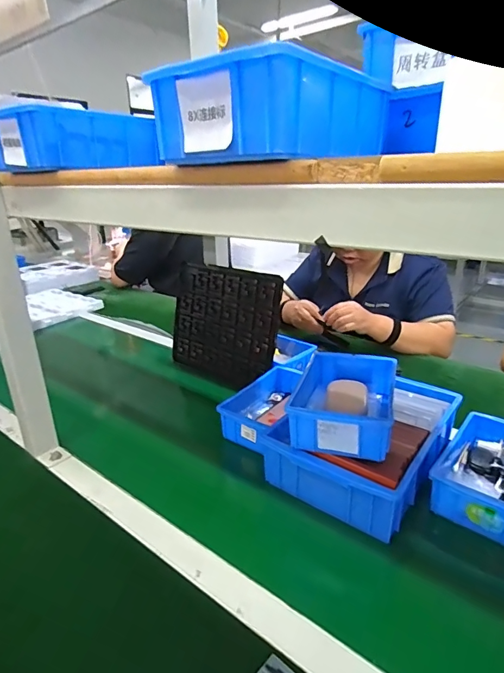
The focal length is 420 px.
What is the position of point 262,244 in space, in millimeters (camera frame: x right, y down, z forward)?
(50, -453, 2063)

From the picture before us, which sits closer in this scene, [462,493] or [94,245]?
[462,493]

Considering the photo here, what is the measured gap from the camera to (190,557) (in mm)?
503

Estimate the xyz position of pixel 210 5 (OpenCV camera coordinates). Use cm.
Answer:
(-7.7, -61.0, 76.8)

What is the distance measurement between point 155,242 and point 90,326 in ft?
2.353

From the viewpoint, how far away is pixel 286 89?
26.8 centimetres

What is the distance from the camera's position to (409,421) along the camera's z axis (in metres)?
0.621

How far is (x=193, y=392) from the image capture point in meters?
1.094

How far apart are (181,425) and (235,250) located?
1076 millimetres

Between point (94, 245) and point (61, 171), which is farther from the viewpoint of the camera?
point (94, 245)

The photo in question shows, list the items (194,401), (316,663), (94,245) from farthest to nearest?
(94,245) > (194,401) > (316,663)

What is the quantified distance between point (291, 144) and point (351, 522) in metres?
0.463

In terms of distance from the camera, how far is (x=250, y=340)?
87.8 centimetres

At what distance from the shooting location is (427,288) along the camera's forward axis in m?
1.085

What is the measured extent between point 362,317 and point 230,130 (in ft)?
2.385

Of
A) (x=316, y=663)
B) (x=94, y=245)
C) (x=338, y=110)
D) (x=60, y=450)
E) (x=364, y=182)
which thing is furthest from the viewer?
(x=94, y=245)

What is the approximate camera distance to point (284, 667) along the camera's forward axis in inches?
15.18

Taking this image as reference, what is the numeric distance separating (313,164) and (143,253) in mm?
1476

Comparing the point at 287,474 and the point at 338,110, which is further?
the point at 287,474

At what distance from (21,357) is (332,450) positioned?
0.480 m

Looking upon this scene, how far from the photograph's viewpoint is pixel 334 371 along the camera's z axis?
2.254 ft

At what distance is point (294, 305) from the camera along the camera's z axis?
108.8 centimetres

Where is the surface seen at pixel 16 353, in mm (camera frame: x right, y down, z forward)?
(-356, 26, 630)
